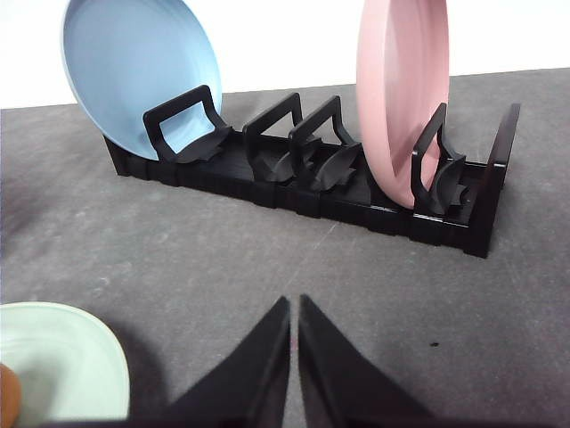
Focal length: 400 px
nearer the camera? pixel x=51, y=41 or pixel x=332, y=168 Pixel x=332, y=168.
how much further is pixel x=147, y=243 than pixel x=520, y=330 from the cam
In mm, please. 109 mm.
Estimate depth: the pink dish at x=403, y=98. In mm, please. 365 mm.
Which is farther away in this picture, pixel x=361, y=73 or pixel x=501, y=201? Pixel x=501, y=201.
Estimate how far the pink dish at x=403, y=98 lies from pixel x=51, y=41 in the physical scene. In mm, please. 625 mm.
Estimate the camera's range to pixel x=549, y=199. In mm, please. 362 mm.
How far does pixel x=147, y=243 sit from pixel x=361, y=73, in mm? 232 mm.
